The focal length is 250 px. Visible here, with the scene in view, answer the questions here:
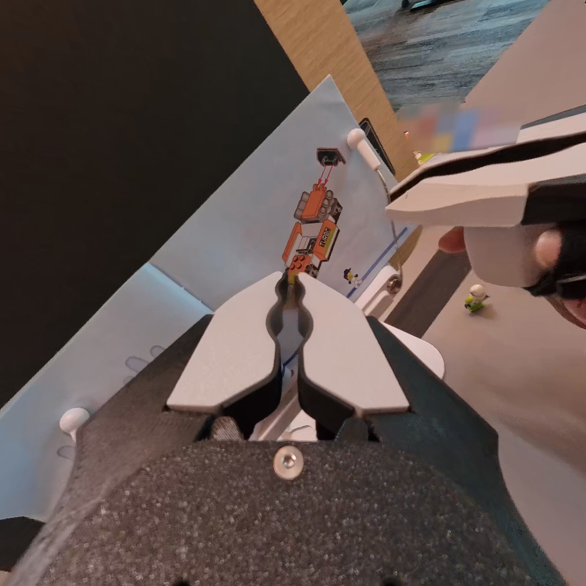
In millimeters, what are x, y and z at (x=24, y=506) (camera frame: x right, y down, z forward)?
(-130, 103, 119)

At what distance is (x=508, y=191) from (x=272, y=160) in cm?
10.2

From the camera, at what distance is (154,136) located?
10.8 cm

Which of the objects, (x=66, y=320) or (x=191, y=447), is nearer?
(x=191, y=447)

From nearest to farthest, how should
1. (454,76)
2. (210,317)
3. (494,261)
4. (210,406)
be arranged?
(210,406) → (210,317) → (494,261) → (454,76)

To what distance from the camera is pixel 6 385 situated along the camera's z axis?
0.106 meters

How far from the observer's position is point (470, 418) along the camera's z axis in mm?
62

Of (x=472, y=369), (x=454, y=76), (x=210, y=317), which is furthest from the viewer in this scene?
(x=454, y=76)

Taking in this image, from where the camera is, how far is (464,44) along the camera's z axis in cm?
171.6

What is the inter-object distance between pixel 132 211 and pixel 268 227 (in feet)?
0.207

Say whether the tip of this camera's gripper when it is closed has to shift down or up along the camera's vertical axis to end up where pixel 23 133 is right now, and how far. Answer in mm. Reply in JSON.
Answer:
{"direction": "up", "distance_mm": 51}

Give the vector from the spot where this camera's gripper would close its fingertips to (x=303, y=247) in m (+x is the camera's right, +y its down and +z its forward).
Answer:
(0.008, -0.017, -0.001)

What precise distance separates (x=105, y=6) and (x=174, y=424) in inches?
5.94

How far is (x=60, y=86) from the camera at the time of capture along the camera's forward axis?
0.307ft

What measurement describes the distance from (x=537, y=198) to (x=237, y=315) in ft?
0.370

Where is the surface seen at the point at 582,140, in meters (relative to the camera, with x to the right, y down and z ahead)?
(0.116, -0.061, 0.098)

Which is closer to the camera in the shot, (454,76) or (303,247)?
(303,247)

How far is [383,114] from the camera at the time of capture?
0.492ft

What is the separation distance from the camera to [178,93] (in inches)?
4.23

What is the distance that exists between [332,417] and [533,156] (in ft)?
0.464

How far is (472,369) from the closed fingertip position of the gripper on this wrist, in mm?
240

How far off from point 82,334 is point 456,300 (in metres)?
0.349

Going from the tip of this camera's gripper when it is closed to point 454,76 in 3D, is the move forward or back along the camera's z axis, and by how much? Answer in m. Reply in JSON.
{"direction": "forward", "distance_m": 1.456}

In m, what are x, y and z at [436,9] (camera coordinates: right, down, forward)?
(1.243, -2.451, 2.124)

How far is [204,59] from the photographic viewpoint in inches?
4.26

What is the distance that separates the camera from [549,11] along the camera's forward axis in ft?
1.597

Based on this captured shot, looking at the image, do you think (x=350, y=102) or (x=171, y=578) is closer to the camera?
(x=171, y=578)
